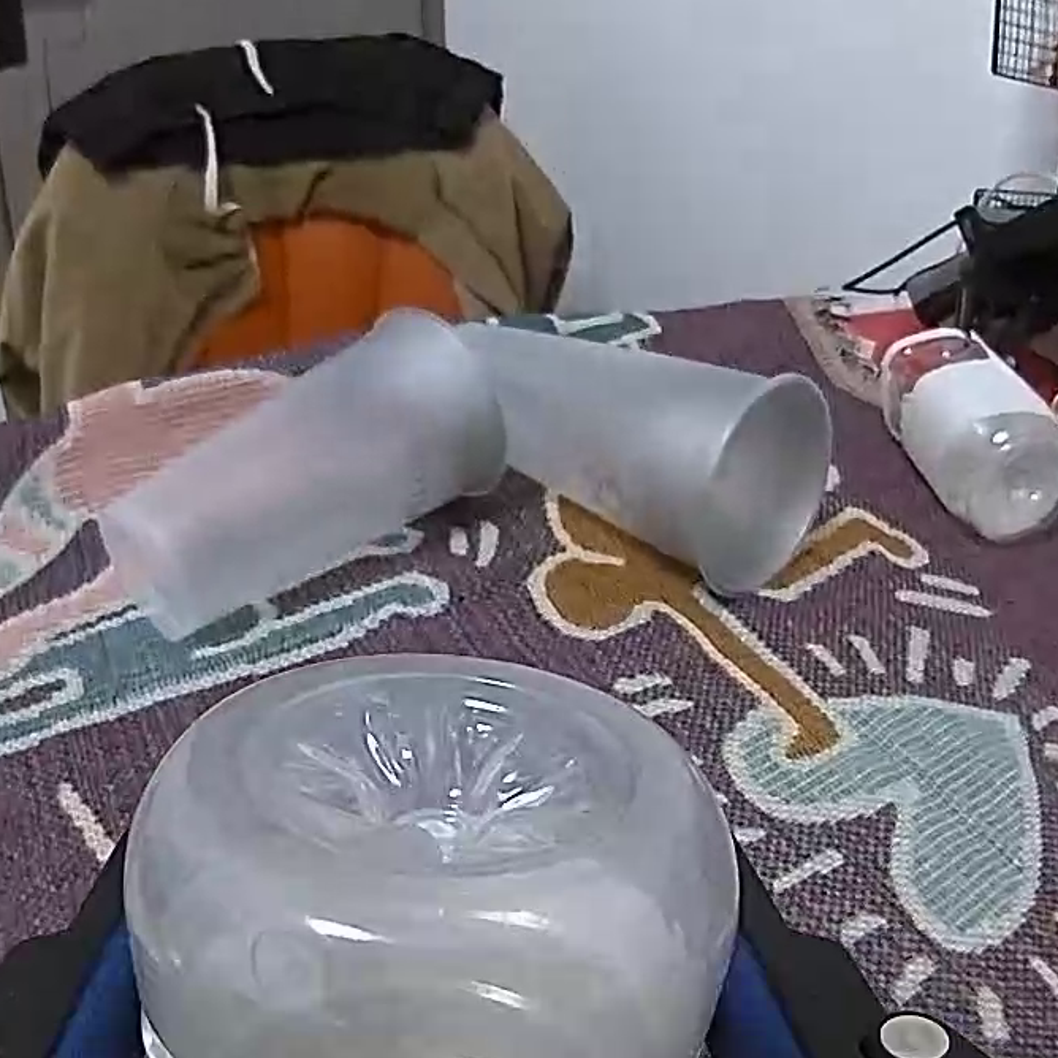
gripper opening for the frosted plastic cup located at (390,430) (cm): 7
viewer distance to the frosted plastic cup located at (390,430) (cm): 38
